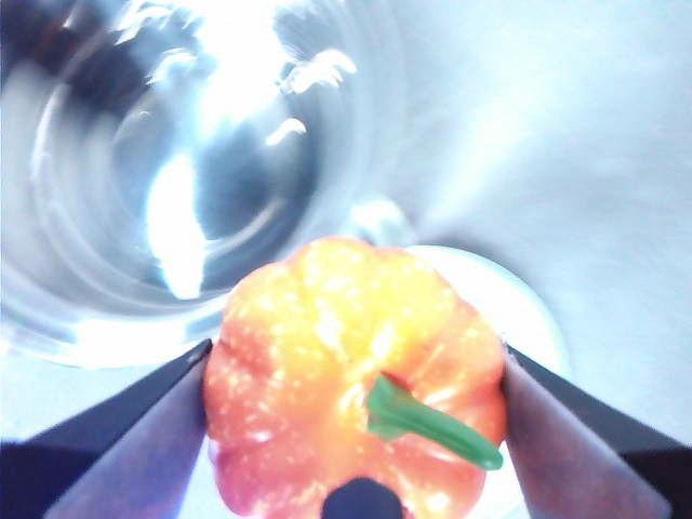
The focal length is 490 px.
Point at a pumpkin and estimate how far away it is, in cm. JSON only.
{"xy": [357, 373], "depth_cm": 10.7}
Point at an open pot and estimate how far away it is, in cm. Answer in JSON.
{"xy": [183, 172], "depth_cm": 34.2}
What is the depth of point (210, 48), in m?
0.325
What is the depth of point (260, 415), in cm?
10.9
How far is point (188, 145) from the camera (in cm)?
34.2
